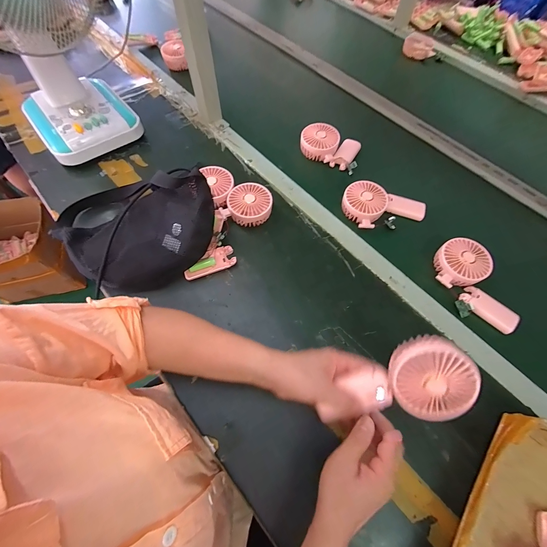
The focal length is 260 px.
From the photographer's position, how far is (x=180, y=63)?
2.407 ft

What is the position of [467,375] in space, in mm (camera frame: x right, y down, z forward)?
(209, 110, 283)

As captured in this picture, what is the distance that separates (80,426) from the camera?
205 mm

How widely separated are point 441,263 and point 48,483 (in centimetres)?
57.4

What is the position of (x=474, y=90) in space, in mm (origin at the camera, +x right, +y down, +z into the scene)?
(597, -545, 778)

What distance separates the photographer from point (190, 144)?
2.076 feet

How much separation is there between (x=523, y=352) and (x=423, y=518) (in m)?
0.301

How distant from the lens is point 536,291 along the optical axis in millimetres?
479

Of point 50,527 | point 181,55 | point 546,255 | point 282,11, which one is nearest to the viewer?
point 50,527

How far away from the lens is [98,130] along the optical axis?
22.42 inches

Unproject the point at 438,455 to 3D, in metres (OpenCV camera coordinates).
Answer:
(0.236, 0.261, 0.375)

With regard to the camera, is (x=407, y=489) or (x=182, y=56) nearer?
(x=407, y=489)

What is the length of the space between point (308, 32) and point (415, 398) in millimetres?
1361

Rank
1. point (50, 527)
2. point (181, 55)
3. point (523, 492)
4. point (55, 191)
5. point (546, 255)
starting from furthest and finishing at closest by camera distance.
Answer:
point (181, 55) > point (55, 191) > point (546, 255) > point (523, 492) > point (50, 527)

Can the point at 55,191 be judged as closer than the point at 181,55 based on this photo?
Yes

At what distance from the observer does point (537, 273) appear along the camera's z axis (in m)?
0.492

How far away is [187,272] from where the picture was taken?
47.6 centimetres

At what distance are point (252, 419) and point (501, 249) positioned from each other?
58.5 cm

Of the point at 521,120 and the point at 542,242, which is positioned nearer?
the point at 542,242

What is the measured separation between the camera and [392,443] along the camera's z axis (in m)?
0.296

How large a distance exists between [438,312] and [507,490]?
24.7 cm

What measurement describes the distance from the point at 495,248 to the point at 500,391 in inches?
11.47

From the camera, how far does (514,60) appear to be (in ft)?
2.414
